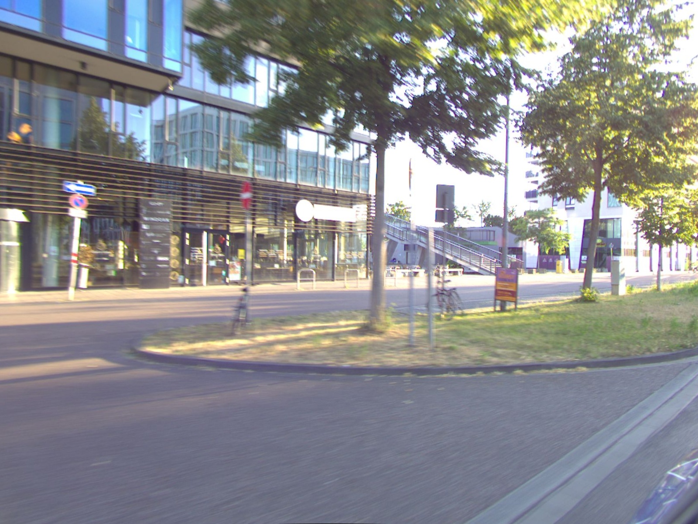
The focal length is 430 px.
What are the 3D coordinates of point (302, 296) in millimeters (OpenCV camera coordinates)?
(-1706, 1211, 15622)

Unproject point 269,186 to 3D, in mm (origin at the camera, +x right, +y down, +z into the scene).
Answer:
(-3964, -3624, 21363)

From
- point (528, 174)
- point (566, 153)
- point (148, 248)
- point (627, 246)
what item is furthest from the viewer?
point (528, 174)

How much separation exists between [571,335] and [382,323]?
3201mm

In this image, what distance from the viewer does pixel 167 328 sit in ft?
27.8

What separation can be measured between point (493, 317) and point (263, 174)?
62.1 ft

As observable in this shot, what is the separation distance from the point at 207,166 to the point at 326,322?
566 inches

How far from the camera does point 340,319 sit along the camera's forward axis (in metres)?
9.86

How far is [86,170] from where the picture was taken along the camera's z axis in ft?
52.7

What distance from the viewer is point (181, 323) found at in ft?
31.6

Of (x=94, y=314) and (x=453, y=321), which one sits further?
(x=94, y=314)

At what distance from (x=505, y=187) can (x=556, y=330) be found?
16.8 feet

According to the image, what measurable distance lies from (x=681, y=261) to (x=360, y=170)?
242 ft

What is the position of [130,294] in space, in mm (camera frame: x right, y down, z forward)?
(-7546, 1065, 14656)

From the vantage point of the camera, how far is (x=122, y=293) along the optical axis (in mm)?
15000

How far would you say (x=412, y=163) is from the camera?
678 cm

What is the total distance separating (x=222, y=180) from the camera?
63.3 feet

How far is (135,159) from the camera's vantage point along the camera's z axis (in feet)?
55.8

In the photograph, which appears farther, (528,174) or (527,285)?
(528,174)

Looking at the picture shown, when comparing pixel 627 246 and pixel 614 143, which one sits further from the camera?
pixel 627 246

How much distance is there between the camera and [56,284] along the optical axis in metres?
15.7

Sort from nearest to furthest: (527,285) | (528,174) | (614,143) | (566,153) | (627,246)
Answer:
1. (614,143)
2. (566,153)
3. (527,285)
4. (627,246)
5. (528,174)

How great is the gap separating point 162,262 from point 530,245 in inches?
2326
